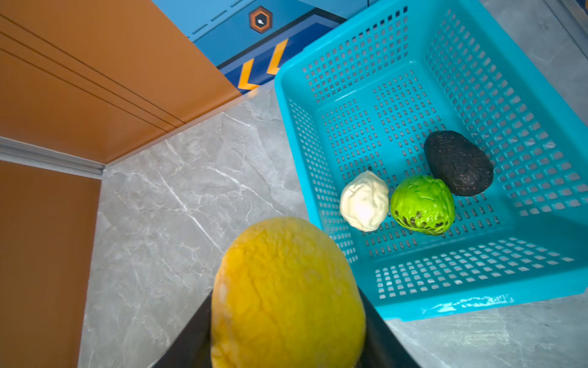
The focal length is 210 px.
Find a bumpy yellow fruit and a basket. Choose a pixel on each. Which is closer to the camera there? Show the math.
Bumpy yellow fruit: pixel (278, 284), depth ~ 6.6 cm
Basket: pixel (421, 67), depth ~ 35.0 cm
Comparison: 6.6 < 35.0
Closer: bumpy yellow fruit
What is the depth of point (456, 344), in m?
0.262
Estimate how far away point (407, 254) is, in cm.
30.1
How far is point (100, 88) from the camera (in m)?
0.468
